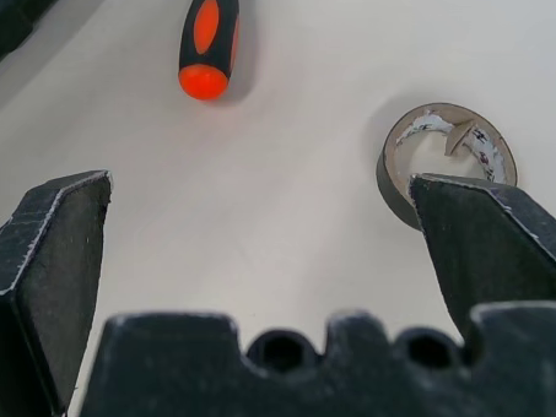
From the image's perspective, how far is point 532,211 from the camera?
2.99 inches

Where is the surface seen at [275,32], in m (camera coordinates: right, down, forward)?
(-0.001, -0.091, 0.246)

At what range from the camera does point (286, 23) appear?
24.7 cm

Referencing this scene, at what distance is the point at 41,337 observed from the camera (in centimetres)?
6.1

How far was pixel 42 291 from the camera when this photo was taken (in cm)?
6.2

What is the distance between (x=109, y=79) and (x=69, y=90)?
2.1cm

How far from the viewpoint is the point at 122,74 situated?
238 millimetres

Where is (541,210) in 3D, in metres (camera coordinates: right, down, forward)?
(0.039, 0.000, 0.077)

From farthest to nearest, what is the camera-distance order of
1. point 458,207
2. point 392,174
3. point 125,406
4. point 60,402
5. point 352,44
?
point 352,44, point 392,174, point 458,207, point 60,402, point 125,406

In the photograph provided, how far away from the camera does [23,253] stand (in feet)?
0.199

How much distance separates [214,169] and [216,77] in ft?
0.138

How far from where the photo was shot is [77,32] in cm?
24.6

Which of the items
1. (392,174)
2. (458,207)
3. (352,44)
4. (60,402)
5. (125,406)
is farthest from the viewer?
(352,44)

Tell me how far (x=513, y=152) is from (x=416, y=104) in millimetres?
47

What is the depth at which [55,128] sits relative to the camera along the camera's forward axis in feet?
0.752

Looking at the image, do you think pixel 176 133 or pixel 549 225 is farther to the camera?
pixel 176 133

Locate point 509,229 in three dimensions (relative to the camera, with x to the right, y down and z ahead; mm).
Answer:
(33, 3, 74)

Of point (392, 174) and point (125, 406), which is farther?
point (392, 174)

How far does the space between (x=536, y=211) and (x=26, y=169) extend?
0.217 meters

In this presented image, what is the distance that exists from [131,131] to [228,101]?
5.0cm

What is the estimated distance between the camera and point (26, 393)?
2.48 inches

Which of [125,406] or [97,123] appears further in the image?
[97,123]

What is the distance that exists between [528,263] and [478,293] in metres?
0.014
